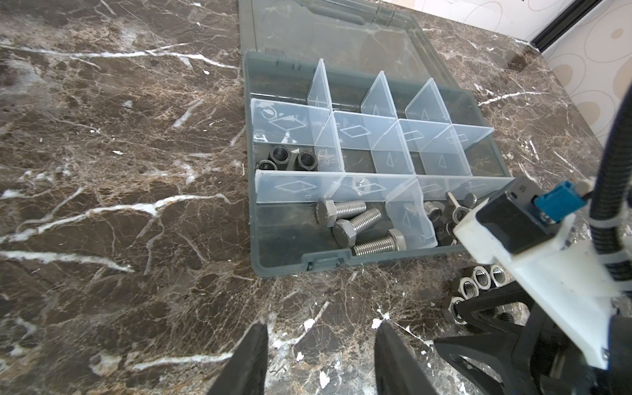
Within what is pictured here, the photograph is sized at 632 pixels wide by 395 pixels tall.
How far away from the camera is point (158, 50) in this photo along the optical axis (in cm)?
27.0

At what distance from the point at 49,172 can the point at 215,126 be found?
0.130 m

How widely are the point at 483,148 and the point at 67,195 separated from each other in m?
0.428

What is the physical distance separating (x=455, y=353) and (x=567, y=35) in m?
0.816

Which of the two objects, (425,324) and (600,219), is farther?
(425,324)

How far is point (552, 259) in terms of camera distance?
133 millimetres

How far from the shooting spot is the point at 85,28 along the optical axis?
25.5 centimetres

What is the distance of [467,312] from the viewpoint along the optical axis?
229 mm

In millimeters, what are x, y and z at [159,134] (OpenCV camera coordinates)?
(-146, -55, 235)

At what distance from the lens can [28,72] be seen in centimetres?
22.2

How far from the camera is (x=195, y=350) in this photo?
7.11 inches

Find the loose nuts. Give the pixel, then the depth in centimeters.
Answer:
(480, 278), 27.2 centimeters

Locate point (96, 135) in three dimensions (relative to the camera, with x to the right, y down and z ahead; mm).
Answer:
(-189, -50, 218)

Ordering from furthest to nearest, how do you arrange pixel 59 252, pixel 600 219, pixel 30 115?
pixel 30 115 > pixel 59 252 > pixel 600 219

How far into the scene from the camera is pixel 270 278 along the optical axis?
0.214m

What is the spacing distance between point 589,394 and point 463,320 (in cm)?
11.8

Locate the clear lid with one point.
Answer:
(333, 28)

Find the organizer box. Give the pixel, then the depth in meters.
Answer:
(254, 223), 0.179 meters

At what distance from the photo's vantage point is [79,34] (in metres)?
0.250

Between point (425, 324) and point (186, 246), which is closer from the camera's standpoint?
point (186, 246)
